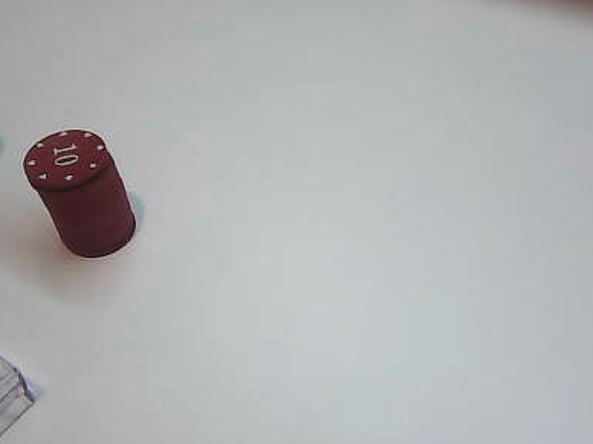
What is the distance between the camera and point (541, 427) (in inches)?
11.36

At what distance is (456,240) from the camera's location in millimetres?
357

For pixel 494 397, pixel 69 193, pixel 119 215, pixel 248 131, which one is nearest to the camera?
pixel 494 397

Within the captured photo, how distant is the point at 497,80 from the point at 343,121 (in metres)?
0.105

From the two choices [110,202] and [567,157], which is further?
[567,157]

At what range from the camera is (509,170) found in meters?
0.389

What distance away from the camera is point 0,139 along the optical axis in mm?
425

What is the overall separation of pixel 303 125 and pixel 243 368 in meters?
0.168

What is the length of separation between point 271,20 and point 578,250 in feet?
0.886

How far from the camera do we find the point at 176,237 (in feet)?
1.203

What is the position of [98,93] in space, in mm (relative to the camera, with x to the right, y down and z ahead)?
(-128, -83, 451)

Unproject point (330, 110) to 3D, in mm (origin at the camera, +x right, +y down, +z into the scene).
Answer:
(21, -69, 429)

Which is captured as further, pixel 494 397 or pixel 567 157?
pixel 567 157

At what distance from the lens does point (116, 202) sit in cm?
34.6

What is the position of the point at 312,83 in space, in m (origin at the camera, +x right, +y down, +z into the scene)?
(0.010, -0.090, 0.449)

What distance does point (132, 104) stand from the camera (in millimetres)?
442

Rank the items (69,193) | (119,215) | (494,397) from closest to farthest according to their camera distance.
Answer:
1. (494,397)
2. (69,193)
3. (119,215)

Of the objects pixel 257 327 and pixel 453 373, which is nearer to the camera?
pixel 453 373

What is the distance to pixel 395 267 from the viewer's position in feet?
1.137

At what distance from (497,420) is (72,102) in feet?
1.041

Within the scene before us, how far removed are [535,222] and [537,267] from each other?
0.031 meters

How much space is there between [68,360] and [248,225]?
0.113 m

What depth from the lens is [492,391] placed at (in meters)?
0.301
